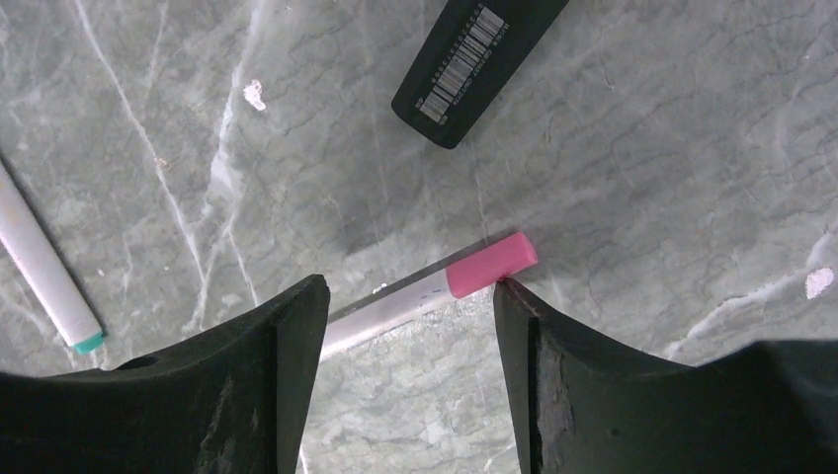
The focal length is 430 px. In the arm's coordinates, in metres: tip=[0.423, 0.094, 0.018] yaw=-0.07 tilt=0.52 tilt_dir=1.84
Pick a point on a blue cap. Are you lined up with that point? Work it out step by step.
Blue cap: pixel (85, 346)
Where the gripper would land: (417, 272)
Gap right in the picture ≈ -0.154 m
Gap up in the picture ≈ -0.047 m
Picture right, in the arm's axes = (cos(yaw), sin(yaw)) = (cos(-0.07), sin(-0.07)) = (0.998, -0.070)
Picture up, in the arm's axes = (-sin(yaw), cos(yaw)) = (0.070, 0.998)
Move = gap right × picture right + gap up × picture up = -0.154 × (0.998, -0.070) + (-0.047) × (0.070, 0.998) = (-0.157, -0.036) m
Target = tip + move = (0.423, 0.094) + (-0.157, -0.036) = (0.266, 0.058) m
Length of the move = √((-0.157)² + (-0.036)²) = 0.161 m
Lined up (within 0.02 m)? 0.161 ≥ 0.02, so no
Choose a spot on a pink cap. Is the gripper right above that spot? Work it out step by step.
Pink cap: pixel (504, 257)
Where the gripper would land: (417, 272)
Gap right in the picture ≈ 0.031 m
Gap up in the picture ≈ 0.012 m
Picture right, in the arm's axes = (cos(yaw), sin(yaw)) = (cos(-0.07), sin(-0.07)) = (0.998, -0.070)
Picture up, in the arm's axes = (-sin(yaw), cos(yaw)) = (0.070, 0.998)
Move = gap right × picture right + gap up × picture up = 0.031 × (0.998, -0.070) + 0.012 × (0.070, 0.998) = (0.032, 0.010) m
Target = tip + move = (0.423, 0.094) + (0.032, 0.010) = (0.455, 0.104) m
Length of the move = √(0.032² + 0.010²) = 0.034 m
Lined up (within 0.02 m)? 0.034 ≥ 0.02, so no
